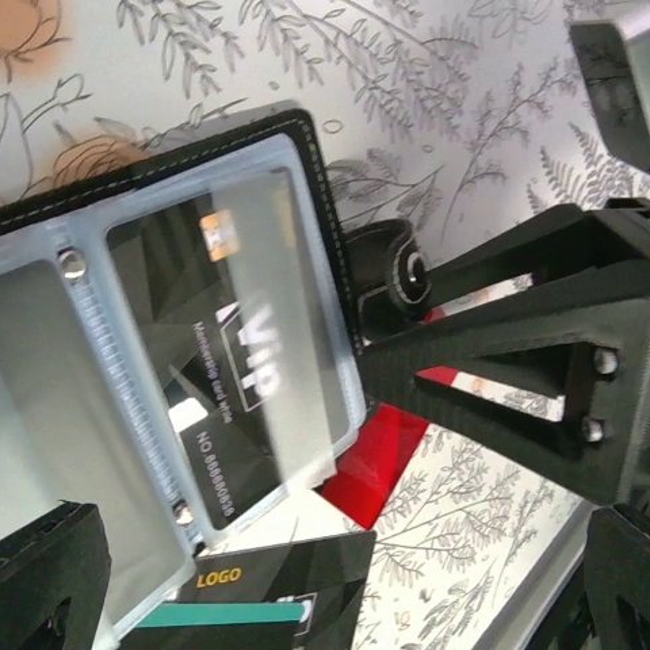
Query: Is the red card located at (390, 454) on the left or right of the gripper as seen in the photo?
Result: right
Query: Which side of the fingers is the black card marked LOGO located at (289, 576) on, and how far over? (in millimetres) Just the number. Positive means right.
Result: -19
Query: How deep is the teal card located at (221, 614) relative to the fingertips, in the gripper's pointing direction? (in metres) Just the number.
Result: 0.051
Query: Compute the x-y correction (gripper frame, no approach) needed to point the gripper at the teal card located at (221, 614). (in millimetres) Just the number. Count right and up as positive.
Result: (-38, -83)
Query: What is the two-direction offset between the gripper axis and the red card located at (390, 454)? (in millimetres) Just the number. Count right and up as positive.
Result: (17, -68)
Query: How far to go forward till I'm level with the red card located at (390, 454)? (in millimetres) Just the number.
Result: 110
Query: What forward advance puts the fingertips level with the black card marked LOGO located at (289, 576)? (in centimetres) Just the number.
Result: 6.9
